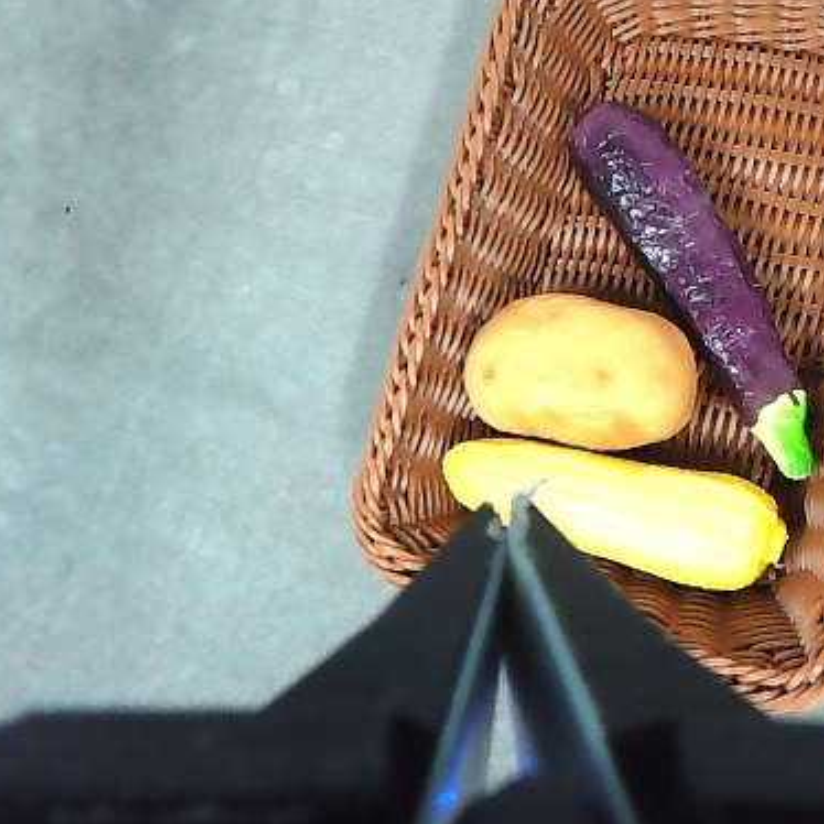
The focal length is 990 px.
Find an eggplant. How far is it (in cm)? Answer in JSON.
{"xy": [688, 250], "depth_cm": 38.7}
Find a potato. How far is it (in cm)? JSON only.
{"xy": [584, 371], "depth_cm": 36.4}
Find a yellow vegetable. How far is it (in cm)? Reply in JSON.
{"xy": [615, 514], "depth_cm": 36.9}
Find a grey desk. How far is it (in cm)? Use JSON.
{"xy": [84, 206], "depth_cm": 52.0}
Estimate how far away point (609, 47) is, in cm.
45.7
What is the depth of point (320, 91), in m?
0.499
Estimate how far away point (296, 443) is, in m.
0.465
